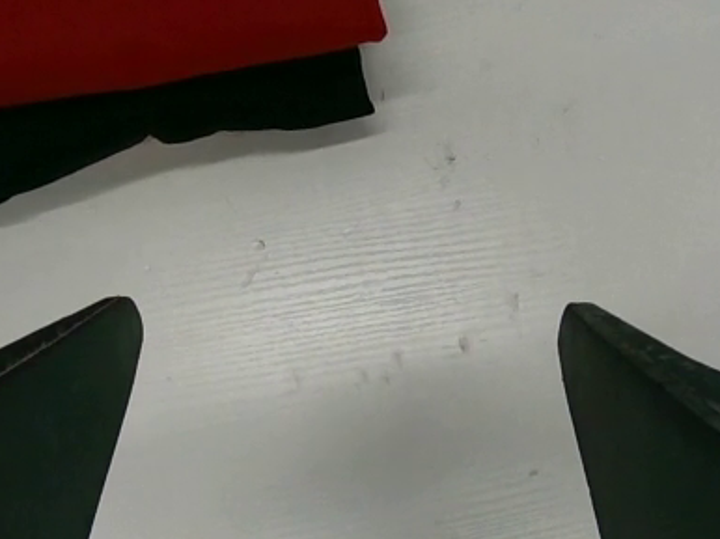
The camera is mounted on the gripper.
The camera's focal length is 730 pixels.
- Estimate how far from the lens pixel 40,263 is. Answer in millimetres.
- Measured from the camera, pixel 40,263 is 343 millimetres away.
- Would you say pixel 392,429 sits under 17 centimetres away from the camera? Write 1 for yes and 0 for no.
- 0
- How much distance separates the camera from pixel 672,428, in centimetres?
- Along the camera's viewing axis, pixel 672,428 is 9.7 centimetres out.
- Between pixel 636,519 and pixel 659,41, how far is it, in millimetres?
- The distance from pixel 659,41 to pixel 636,519 is 287 millimetres.
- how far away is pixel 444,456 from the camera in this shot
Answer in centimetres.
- Pixel 444,456 appears at a camera distance of 32.3 centimetres.
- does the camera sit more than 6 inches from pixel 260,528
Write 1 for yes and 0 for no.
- 1
